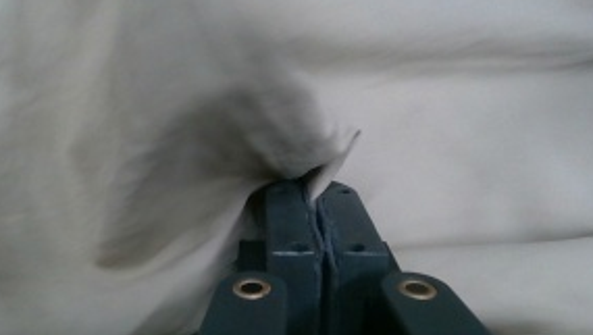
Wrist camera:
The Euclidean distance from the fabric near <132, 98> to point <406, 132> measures 78 millimeters.
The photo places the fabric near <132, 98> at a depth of 105 millimeters.
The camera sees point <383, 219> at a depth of 127 millimeters.
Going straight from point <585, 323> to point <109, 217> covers 126 millimeters.
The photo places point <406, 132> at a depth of 137 millimeters.
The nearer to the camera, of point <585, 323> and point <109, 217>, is point <109, 217>.
